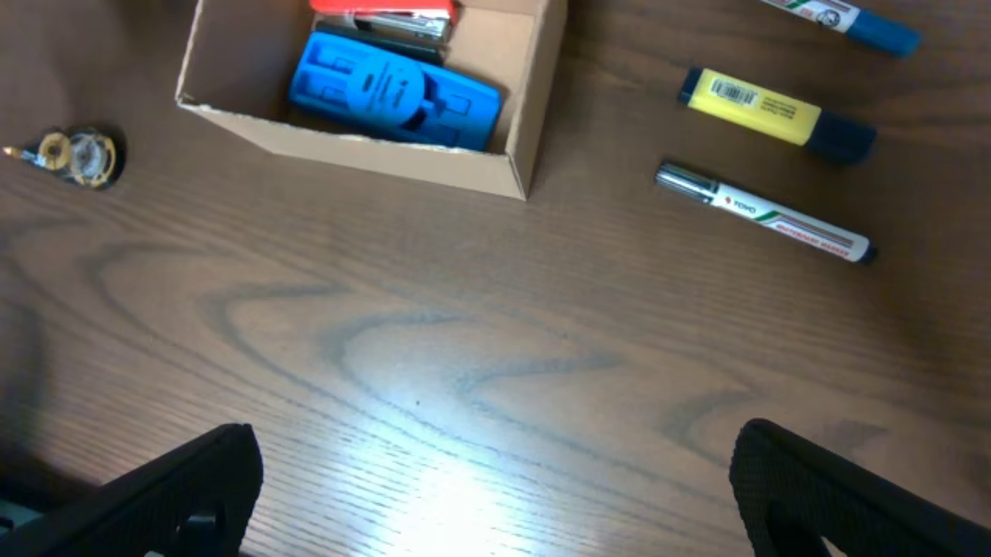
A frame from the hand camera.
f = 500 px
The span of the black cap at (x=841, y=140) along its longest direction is 3.4 cm.
